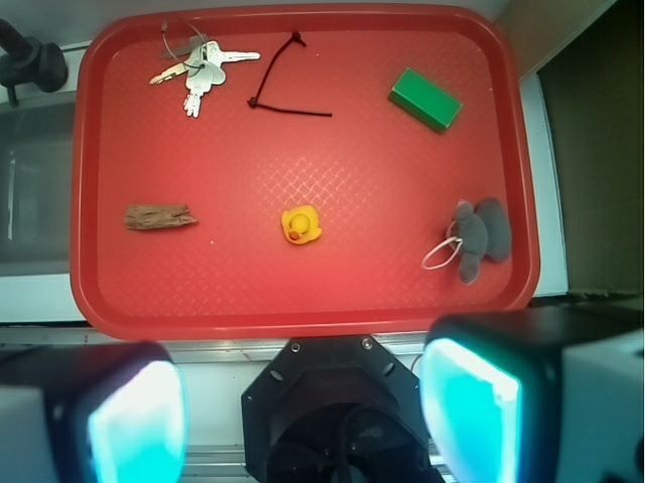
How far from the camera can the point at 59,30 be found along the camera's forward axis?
31.0cm

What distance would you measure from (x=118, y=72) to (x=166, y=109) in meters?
0.067

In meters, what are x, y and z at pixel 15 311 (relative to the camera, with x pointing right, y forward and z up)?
(-0.292, 0.309, -0.066)

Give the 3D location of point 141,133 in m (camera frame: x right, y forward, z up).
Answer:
(-0.158, 0.312, 0.109)

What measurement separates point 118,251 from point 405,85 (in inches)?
12.27

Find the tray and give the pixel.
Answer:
(301,317)

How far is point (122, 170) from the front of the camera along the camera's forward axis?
1.014 ft

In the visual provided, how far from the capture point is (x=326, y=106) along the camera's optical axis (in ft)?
1.034

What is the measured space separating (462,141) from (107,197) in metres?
0.342

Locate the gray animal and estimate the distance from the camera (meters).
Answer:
(479, 236), 0.293 meters

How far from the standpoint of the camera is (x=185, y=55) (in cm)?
31.7

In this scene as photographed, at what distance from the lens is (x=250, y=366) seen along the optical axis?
30.1 cm

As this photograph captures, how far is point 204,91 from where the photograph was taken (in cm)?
31.5

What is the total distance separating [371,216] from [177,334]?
201mm

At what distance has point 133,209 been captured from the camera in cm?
30.3

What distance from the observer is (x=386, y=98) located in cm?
31.6
